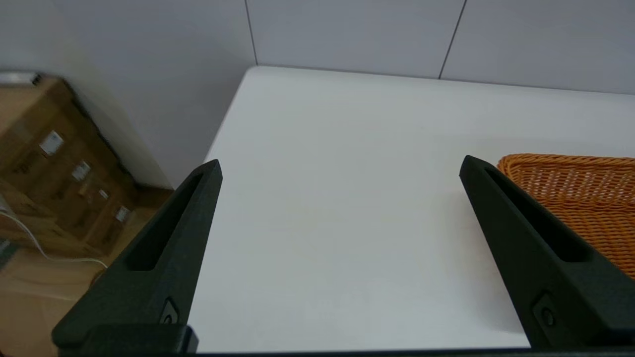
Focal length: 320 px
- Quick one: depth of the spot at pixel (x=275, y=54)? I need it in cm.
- Around 70.1 centimeters
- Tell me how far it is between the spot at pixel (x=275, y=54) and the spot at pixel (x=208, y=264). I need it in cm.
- Around 47.7 centimeters
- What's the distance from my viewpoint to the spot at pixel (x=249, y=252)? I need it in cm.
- Around 45.2 centimeters
